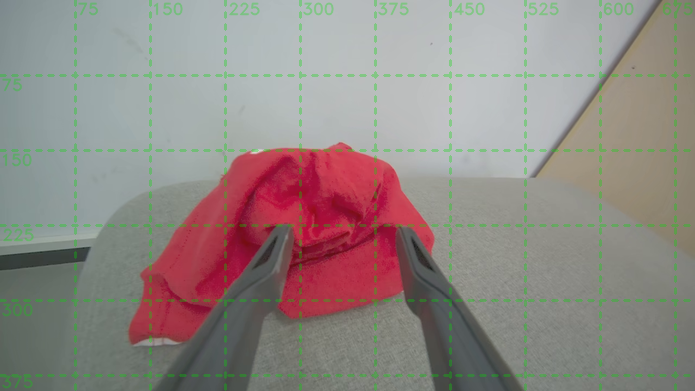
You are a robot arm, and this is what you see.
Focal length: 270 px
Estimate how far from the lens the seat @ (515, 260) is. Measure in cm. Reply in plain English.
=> The depth is 28.3 centimeters.
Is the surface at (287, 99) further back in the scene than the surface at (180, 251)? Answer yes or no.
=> yes
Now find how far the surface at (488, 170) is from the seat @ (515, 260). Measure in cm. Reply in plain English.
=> I'd say 72.4 centimeters.
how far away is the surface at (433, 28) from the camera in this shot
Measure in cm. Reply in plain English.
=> Roughly 50.9 centimeters from the viewpoint.
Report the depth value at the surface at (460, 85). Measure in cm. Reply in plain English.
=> I'd estimate 62.6 centimeters.
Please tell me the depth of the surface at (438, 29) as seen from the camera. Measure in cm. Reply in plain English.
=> I'd estimate 51.4 centimeters.
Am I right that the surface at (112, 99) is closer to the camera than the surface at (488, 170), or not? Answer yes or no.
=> yes
